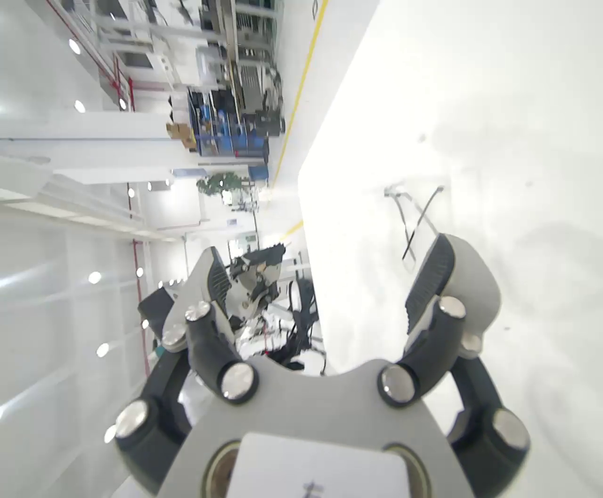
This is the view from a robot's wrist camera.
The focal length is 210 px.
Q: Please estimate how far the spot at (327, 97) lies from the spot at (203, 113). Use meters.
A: 3.60
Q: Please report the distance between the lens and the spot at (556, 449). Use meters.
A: 0.13
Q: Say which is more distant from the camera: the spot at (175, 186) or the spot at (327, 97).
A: spot at (175, 186)
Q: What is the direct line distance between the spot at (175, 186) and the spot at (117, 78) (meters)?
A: 2.50
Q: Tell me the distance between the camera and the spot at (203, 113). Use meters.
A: 4.26
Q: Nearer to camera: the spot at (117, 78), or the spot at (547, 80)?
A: spot at (547, 80)
